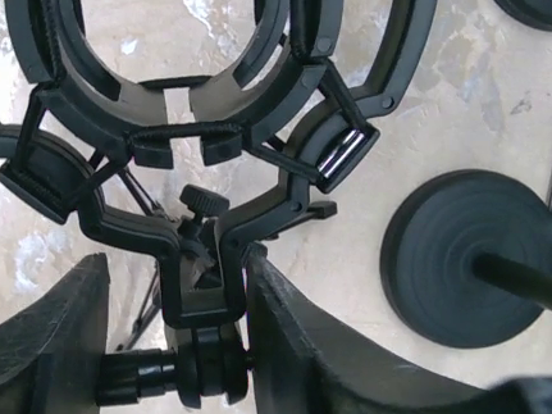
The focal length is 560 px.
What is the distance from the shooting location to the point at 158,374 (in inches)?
4.87

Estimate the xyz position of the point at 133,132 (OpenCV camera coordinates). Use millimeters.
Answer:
(-32, -17, 122)

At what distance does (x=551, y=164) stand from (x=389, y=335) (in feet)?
0.477

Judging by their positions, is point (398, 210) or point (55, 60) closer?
point (55, 60)

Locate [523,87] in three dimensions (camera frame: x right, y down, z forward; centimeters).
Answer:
(14.7, -7.2, 36.4)

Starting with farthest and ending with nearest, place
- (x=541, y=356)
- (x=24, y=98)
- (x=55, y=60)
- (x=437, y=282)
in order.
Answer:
(x=541, y=356) → (x=437, y=282) → (x=24, y=98) → (x=55, y=60)

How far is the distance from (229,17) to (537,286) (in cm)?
21.4

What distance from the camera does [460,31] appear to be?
349 mm

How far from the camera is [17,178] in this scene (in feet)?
0.364

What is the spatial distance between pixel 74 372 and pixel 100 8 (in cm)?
25.7

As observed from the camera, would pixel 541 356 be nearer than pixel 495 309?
No

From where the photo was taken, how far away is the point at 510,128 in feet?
1.197

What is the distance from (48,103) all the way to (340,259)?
0.848 ft

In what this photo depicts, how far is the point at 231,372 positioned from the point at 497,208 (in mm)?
269

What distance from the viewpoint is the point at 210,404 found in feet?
1.124

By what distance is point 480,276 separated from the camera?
346mm

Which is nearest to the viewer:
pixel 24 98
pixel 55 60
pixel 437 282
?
pixel 55 60

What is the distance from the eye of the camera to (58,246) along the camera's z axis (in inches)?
12.14

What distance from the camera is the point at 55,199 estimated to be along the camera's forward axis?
116 millimetres

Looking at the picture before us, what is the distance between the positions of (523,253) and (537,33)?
5.20 inches

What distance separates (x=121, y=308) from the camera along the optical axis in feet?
1.055

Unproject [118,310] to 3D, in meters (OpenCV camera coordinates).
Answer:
(-0.094, 0.062, 0.321)

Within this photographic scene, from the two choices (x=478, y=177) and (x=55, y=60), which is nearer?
(x=55, y=60)
